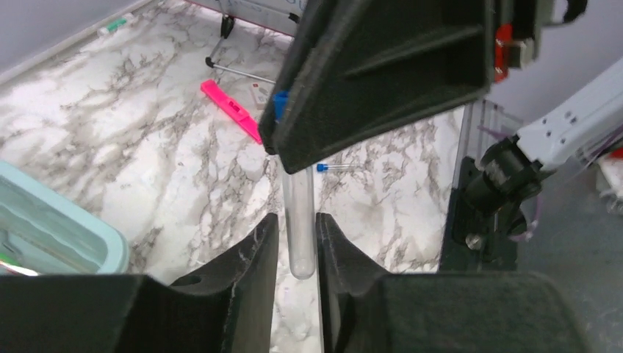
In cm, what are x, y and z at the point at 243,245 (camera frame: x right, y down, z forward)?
(-2.3, 2.1, 10.2)

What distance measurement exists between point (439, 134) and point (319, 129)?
1.979 feet

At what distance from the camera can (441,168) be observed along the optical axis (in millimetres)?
598

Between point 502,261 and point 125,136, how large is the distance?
619 mm

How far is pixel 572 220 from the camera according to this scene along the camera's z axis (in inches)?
23.40

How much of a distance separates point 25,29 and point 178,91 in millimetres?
241

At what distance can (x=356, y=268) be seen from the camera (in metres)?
0.082

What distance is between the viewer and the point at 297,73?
0.379 ft

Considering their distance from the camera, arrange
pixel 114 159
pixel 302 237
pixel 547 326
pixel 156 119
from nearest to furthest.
pixel 547 326
pixel 302 237
pixel 114 159
pixel 156 119

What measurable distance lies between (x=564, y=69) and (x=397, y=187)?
1.434 feet

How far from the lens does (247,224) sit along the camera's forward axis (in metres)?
0.447

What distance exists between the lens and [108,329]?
3.0 cm

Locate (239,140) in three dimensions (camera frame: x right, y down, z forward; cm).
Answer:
(-12.3, -6.6, 52.5)

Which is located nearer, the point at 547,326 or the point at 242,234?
the point at 547,326

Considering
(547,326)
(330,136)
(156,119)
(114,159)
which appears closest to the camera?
(547,326)

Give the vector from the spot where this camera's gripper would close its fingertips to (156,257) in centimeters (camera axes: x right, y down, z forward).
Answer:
(-18.9, 7.7, 24.5)

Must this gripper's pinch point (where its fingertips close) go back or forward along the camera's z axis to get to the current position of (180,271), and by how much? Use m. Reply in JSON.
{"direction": "forward", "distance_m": 0.242}

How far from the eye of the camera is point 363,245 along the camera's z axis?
471 mm

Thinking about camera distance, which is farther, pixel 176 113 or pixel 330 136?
pixel 176 113

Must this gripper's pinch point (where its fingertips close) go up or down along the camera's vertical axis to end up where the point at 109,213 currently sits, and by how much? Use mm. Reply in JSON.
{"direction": "down", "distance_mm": 24}

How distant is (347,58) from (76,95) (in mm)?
561

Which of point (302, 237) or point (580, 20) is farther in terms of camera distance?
point (580, 20)

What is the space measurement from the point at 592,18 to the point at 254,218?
0.676m

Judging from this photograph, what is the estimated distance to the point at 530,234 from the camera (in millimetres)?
551

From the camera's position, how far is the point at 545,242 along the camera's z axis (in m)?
0.550

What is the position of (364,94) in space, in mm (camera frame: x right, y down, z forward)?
(17, -30, 110)

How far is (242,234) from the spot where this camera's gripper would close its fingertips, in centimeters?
30.7
